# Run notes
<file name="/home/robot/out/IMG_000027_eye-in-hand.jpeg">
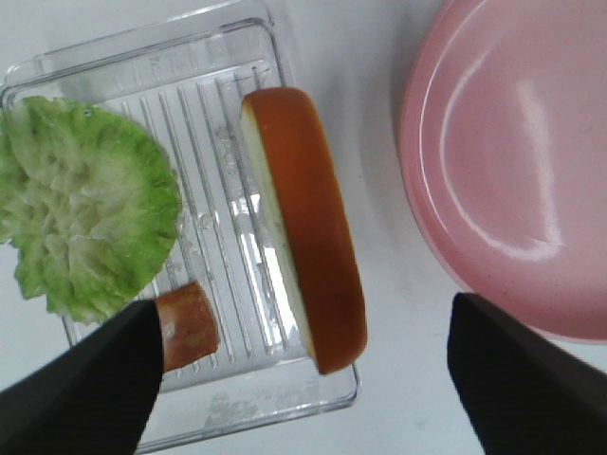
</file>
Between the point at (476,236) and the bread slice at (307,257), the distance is 164 millimetres.
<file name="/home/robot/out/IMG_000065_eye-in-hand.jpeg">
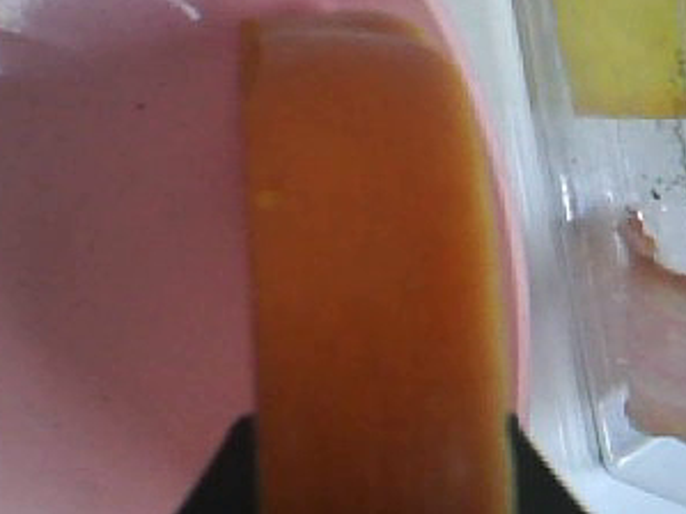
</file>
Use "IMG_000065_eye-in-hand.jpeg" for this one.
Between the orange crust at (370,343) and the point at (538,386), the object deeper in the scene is the point at (538,386).
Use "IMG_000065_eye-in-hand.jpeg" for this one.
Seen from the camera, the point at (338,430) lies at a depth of 81 millimetres.
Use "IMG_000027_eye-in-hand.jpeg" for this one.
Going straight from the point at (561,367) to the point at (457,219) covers 182 millimetres.
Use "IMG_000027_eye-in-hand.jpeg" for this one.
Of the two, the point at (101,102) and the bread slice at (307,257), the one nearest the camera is the bread slice at (307,257).
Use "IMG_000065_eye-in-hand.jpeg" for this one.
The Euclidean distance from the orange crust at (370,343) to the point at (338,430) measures 7 millimetres.
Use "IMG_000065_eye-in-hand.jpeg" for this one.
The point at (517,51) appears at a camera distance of 265 millimetres.
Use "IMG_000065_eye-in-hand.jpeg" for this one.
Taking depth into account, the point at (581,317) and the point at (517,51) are 68 millimetres apart.
